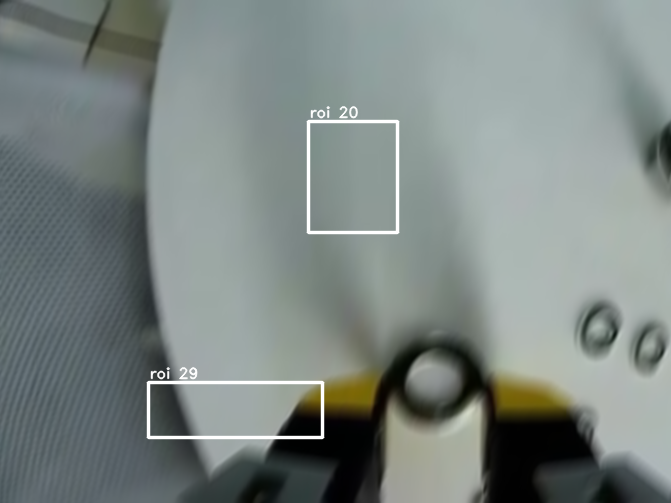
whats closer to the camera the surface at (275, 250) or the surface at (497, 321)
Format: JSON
{"estimate": "surface at (497, 321)"}
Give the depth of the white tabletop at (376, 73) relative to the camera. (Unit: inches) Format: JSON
{"estimate_in": 5.6}
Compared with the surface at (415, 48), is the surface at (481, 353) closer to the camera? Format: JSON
{"estimate": true}
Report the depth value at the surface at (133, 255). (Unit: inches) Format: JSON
{"estimate_in": 6.8}
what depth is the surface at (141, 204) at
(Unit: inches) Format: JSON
{"estimate_in": 7.0}
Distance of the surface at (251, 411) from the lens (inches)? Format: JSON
{"estimate_in": 5.5}
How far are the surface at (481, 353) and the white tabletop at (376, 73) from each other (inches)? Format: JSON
{"estimate_in": 4.9}
